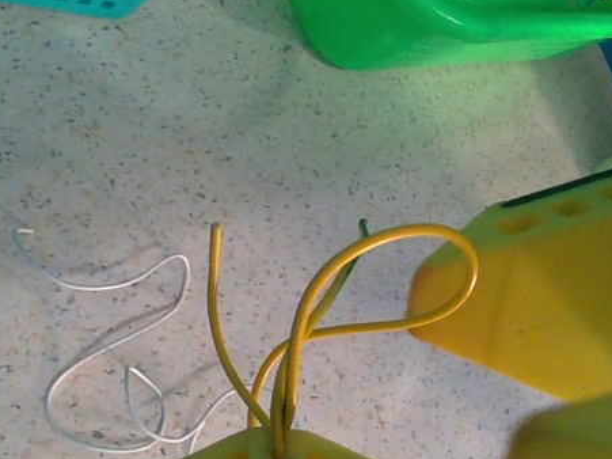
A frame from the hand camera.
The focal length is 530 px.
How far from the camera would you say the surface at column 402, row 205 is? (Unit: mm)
Close to 346 millimetres.

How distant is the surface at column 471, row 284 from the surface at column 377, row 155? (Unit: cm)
24.6 centimetres or so.

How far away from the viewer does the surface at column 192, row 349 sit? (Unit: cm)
It's roughly 24.2 centimetres from the lens.

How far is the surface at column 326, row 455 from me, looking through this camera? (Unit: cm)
7.8 centimetres, roughly.

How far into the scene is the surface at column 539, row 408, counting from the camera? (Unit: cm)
I'd say 35.9 centimetres.

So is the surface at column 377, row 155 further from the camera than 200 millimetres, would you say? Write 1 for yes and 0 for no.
1

